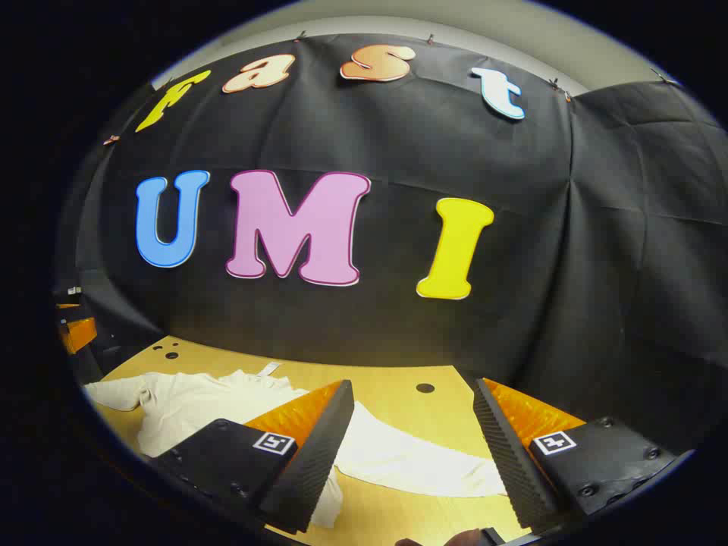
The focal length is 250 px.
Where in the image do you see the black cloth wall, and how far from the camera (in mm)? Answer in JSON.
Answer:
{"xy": [610, 265], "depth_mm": 417}

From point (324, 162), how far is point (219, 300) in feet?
1.736

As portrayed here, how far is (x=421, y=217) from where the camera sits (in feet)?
1.909

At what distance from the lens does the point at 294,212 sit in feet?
1.844

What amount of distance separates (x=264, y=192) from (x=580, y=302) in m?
0.932

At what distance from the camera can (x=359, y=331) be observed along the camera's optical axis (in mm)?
694

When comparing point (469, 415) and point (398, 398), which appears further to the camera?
point (398, 398)

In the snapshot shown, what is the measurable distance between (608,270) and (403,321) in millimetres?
637

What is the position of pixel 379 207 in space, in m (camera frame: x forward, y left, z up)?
(0.572, -0.033, 0.180)

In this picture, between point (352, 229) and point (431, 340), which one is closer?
point (352, 229)

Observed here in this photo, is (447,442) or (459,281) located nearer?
(447,442)

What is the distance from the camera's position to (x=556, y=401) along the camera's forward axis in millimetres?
472

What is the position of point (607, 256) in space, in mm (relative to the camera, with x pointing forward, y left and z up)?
(425, -671, 61)

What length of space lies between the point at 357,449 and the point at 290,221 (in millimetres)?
589

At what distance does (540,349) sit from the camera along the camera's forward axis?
0.596 meters

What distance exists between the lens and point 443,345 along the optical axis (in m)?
0.722

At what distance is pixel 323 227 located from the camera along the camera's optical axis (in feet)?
1.883

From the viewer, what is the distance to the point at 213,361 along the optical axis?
0.653 meters
